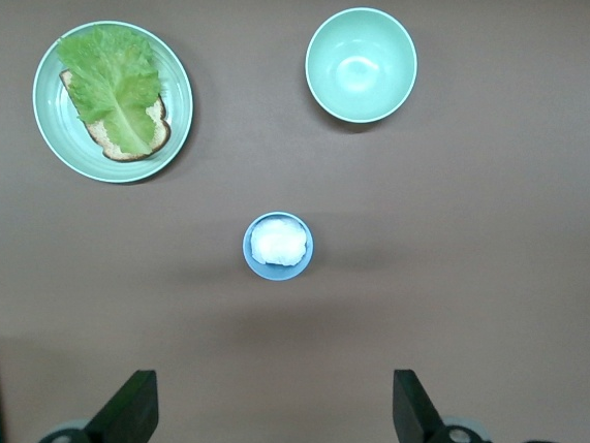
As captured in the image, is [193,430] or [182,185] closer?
[182,185]

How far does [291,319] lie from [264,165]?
0.219 metres

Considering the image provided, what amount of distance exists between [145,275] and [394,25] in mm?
460

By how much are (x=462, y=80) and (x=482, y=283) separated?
28.4cm

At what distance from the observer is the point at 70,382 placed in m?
0.572

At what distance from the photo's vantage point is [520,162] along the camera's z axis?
1.794 feet

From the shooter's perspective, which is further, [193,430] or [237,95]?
[193,430]

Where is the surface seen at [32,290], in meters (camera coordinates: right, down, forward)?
(-0.365, 0.096, 0.558)

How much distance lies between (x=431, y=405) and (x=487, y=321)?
51.6 cm

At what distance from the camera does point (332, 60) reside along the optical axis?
51.6 centimetres

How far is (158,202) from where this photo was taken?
0.547 meters

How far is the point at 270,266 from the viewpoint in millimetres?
515

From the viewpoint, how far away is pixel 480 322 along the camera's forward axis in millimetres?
570

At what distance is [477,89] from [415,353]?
38.0cm

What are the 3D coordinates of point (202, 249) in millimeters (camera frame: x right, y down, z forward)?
(-128, 39, 554)

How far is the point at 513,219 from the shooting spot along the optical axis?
1.822 feet

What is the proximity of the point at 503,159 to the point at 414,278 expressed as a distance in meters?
0.205

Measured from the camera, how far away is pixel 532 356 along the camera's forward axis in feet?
1.893

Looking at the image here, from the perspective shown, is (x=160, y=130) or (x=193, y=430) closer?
(x=160, y=130)

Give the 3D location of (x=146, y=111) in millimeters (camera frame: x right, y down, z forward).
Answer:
(-191, -142, 517)

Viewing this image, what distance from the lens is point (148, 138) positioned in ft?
1.657
